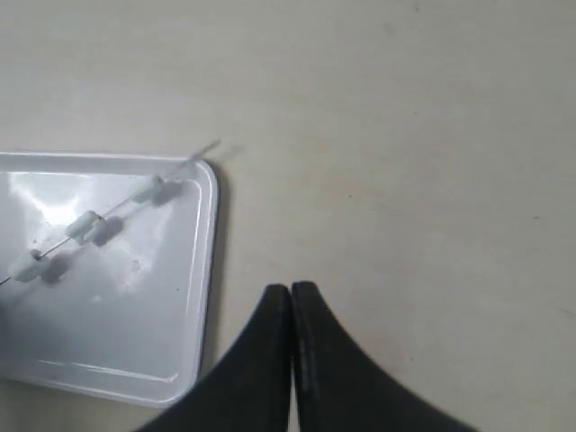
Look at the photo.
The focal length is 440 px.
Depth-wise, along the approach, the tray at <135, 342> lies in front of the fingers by 19.5 cm.
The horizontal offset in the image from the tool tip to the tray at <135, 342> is 12.0 cm to the left.
